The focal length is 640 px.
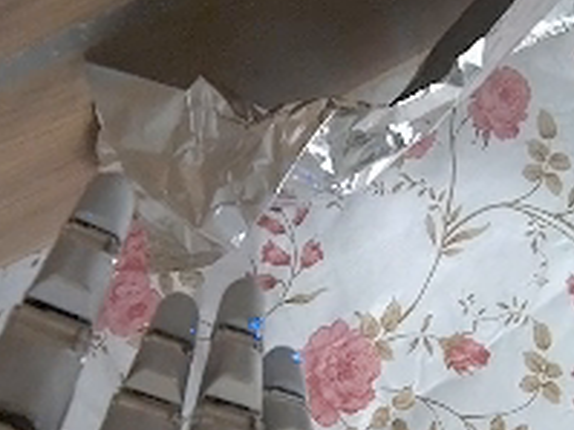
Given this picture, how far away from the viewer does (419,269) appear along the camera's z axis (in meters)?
0.59

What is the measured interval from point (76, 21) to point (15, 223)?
20.5 cm

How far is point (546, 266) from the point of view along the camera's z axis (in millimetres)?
603

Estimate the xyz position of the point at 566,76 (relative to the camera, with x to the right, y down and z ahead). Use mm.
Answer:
(260, -112, 631)

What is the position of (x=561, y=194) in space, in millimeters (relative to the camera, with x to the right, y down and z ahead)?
(255, -13, 611)

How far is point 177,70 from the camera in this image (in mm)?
383

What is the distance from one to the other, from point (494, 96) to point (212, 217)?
0.41 metres

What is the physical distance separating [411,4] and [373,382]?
0.29 metres

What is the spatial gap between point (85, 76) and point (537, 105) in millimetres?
446

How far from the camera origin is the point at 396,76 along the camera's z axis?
58.8 cm

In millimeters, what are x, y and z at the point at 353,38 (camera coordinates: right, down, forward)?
(46, -107, 477)

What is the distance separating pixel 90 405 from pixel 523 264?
41.4 cm

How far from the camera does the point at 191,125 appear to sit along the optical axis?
295 mm

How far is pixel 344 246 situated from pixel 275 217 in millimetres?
67

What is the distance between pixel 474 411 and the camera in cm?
57.4

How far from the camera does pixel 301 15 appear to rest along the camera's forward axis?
0.40 m

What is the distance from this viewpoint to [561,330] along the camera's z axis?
0.60 meters

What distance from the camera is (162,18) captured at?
1.079 feet
